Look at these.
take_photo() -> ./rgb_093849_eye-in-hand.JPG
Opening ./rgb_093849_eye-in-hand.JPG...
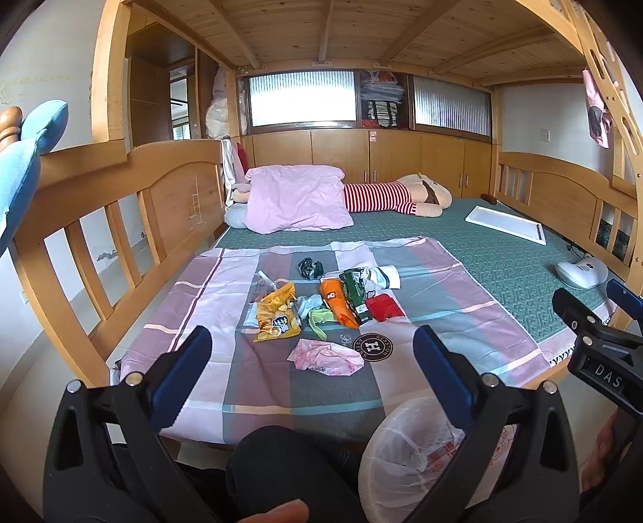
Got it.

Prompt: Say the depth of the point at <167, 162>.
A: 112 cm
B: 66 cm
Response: B

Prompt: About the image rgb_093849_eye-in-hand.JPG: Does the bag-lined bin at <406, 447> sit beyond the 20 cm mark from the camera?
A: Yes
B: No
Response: A

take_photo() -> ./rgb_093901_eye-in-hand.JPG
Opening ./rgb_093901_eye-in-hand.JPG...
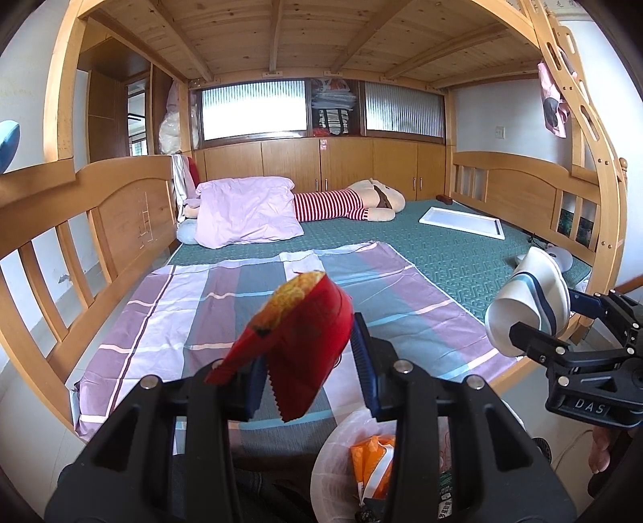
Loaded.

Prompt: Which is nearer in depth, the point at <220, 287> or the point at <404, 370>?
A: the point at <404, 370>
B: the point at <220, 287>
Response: A

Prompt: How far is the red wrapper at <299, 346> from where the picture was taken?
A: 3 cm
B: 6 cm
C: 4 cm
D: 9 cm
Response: D

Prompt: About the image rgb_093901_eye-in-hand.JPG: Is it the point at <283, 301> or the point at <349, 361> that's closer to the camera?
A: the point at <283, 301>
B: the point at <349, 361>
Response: A

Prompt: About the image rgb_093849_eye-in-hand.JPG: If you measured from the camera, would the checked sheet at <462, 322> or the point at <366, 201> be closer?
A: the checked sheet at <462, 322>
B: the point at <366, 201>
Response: A

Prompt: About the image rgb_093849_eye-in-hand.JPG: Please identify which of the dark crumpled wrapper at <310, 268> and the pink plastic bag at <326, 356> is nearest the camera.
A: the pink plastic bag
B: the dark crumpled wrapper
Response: A

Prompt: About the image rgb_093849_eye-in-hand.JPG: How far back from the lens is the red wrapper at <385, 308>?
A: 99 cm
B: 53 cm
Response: B

